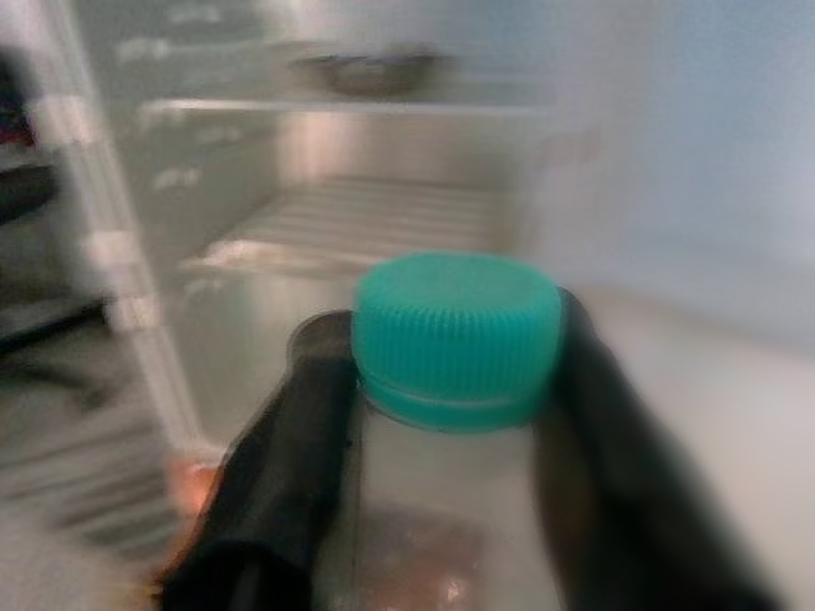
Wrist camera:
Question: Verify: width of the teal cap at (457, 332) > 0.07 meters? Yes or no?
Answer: No

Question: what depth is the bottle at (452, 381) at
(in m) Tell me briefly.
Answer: The z-distance from the camera to the bottle at (452, 381) is 0.07 meters.

